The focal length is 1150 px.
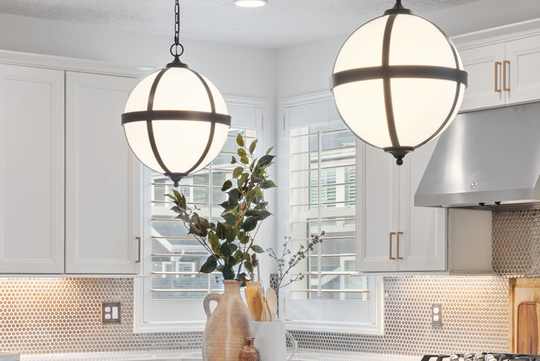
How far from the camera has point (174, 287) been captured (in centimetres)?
659

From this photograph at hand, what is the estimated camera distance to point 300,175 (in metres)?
6.81

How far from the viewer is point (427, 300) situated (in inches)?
239

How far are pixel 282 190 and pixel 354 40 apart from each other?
4065 mm

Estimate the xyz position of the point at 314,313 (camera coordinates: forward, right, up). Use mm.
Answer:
(6728, 262, -784)

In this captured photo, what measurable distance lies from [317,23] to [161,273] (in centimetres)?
164

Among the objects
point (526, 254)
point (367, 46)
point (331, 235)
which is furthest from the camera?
point (331, 235)

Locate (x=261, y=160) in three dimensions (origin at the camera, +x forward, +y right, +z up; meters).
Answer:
(3.36, -0.03, 0.06)

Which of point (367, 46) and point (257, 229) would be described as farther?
point (257, 229)

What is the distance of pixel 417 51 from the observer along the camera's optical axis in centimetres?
280

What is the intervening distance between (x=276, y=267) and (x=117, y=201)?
1242 millimetres

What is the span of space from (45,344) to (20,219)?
2.50 ft

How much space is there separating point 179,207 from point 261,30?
9.94ft

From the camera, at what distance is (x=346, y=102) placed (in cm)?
287

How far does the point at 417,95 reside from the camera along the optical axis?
2.80m

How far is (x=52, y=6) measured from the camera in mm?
5922

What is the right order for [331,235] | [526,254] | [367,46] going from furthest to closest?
[331,235], [526,254], [367,46]

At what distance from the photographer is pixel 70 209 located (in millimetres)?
5920

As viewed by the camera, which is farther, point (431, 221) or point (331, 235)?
point (331, 235)

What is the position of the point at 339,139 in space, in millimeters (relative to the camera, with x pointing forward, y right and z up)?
(6516, 394, 228)

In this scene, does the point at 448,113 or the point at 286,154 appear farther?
the point at 286,154

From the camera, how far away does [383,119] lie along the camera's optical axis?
9.26ft

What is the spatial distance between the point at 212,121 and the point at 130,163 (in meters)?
2.43
